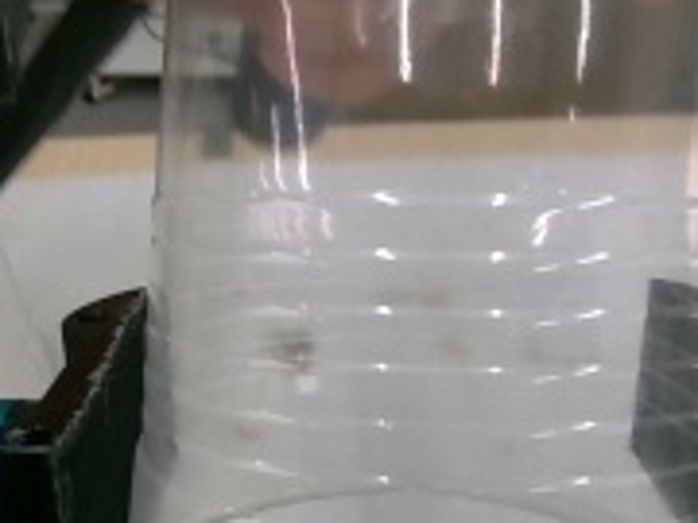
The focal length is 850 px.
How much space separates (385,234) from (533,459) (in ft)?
0.070

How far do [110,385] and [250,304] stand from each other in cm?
1.9

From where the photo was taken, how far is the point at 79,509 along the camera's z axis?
0.069 metres

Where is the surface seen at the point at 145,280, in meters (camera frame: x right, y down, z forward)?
(-0.104, 0.010, 0.427)

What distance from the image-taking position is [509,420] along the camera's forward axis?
6.6 centimetres

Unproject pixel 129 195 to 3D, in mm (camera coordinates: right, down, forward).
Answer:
(-130, -39, 497)

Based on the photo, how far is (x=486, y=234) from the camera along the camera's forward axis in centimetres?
6.7

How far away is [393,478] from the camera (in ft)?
0.217

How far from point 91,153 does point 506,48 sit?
518 millimetres

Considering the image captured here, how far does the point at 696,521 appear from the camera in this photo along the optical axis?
71 mm

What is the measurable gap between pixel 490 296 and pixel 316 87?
0.070 ft

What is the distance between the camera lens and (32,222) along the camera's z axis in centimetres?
47.3

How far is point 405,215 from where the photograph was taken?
0.067 metres

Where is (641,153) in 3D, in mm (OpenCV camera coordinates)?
(24, -9, 70)

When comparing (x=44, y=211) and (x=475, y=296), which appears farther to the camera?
(x=44, y=211)

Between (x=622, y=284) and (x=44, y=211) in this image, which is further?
(x=44, y=211)

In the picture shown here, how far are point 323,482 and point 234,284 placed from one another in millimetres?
18

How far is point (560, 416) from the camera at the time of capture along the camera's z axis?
0.067 metres

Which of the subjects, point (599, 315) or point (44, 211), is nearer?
point (599, 315)

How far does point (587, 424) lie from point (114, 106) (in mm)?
2168

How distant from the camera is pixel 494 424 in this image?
0.066 m
